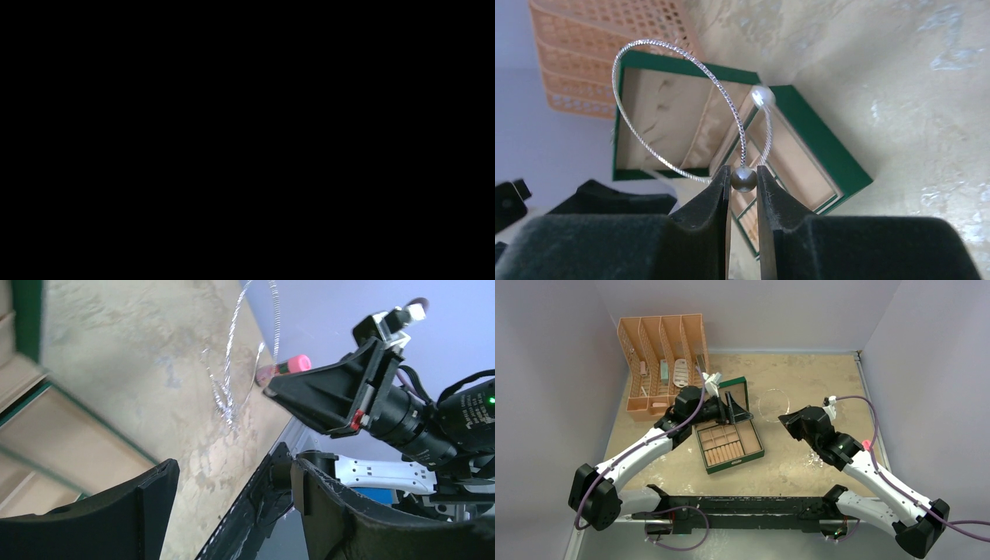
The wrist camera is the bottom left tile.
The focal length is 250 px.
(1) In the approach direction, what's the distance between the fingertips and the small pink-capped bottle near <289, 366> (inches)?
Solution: around 15.1 in
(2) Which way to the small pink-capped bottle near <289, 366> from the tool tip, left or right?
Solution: right
